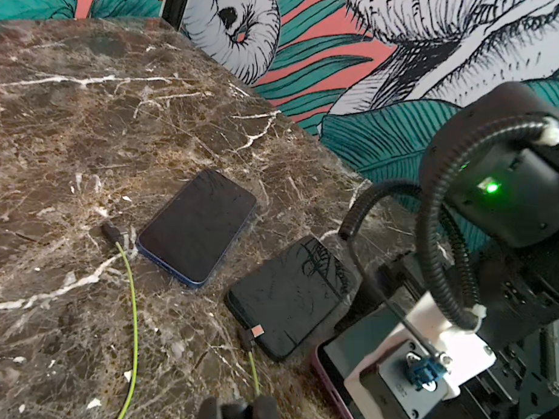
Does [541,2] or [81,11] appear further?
[81,11]

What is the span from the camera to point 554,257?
0.812ft

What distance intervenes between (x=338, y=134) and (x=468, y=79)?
212 millimetres

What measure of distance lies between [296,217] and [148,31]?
0.422 metres

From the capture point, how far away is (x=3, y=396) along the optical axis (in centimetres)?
23.1

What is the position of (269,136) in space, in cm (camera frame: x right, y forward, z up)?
(-1.8, 60.5, 10.3)

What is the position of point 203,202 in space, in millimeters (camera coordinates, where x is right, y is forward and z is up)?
(-81, 418, 8)

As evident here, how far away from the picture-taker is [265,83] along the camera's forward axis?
0.763 metres

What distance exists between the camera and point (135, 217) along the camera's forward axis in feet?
1.221

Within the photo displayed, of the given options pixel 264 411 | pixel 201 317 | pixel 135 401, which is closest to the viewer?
pixel 264 411

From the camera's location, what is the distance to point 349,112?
2.300ft

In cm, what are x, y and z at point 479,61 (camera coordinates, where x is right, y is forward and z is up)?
(27.3, 58.7, 19.3)

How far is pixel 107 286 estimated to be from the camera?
31.1cm

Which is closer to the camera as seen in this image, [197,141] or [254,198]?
[254,198]

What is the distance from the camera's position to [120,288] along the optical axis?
31.6cm

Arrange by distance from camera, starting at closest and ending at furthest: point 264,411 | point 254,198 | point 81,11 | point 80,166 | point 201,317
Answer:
point 264,411 → point 201,317 → point 80,166 → point 254,198 → point 81,11

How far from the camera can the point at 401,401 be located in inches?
9.07

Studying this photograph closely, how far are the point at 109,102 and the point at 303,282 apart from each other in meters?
0.307

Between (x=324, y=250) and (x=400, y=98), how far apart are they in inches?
12.40

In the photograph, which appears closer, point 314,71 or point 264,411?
point 264,411

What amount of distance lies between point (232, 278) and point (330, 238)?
0.521ft

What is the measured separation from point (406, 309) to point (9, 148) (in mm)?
362

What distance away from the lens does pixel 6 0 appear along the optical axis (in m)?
0.523
